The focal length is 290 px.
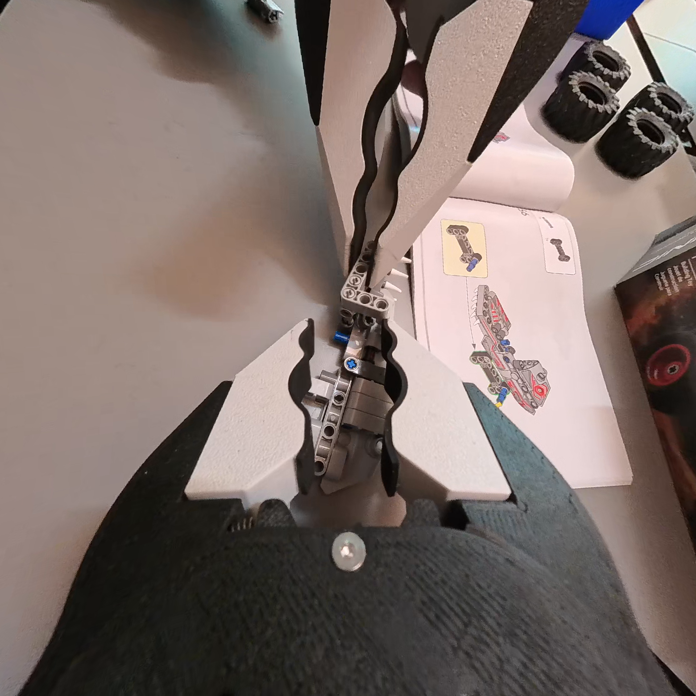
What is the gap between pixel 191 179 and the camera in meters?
0.176

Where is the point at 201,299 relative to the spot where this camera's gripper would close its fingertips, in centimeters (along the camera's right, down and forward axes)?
(-7.8, -1.1, 0.2)

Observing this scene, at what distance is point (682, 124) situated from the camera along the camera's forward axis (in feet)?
0.892

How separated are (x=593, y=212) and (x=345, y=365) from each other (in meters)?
0.257

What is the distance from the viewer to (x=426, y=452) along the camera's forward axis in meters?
0.071

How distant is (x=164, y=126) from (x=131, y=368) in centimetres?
15.6

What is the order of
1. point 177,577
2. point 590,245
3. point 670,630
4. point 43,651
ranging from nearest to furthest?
point 177,577 < point 43,651 < point 670,630 < point 590,245

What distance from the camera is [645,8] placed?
0.397m

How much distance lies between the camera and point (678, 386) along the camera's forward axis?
0.178 m

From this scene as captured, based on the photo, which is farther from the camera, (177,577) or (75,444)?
(75,444)

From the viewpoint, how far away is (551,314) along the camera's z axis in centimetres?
19.6

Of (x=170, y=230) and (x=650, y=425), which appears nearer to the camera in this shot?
(x=170, y=230)

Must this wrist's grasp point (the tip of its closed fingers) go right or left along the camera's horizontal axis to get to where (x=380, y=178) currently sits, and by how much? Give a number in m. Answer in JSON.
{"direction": "right", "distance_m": 0.023}

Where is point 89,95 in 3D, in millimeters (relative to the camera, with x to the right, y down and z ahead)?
(-158, -155, 179)

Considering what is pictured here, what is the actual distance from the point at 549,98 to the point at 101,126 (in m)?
0.355

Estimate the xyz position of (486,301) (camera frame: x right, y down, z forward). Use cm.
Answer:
(9.0, -3.0, 18.9)

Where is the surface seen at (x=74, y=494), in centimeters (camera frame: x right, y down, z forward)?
(-11.1, 6.0, 11.9)

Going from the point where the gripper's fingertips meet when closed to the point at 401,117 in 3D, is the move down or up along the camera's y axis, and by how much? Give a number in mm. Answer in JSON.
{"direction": "up", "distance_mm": 152}

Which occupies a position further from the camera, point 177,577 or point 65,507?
point 65,507

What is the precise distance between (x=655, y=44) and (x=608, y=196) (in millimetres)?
320

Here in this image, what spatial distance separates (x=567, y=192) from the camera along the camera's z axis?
0.215 m

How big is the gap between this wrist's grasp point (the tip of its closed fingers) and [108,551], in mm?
120

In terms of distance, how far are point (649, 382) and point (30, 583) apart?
333mm

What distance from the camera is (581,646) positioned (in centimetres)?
4.0

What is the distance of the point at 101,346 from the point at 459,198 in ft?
0.779

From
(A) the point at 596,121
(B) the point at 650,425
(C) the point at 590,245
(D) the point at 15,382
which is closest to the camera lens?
(D) the point at 15,382

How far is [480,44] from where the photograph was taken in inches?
3.61
